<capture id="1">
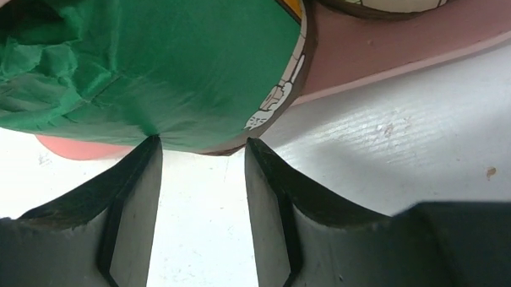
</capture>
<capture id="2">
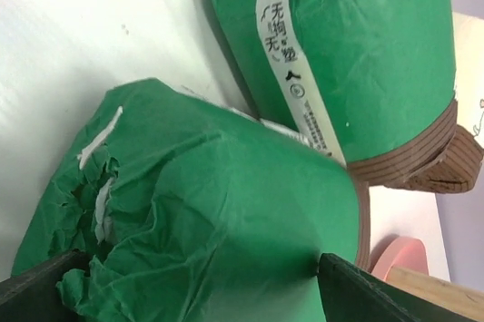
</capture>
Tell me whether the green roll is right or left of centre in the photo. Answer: right
